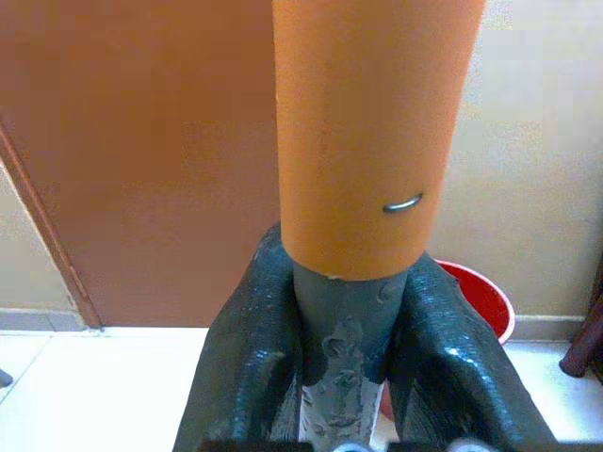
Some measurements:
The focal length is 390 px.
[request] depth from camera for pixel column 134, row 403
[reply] 85.5 cm.
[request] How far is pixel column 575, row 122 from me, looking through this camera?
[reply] 70.0 cm.
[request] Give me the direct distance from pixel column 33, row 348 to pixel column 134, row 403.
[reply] 34.8 cm.
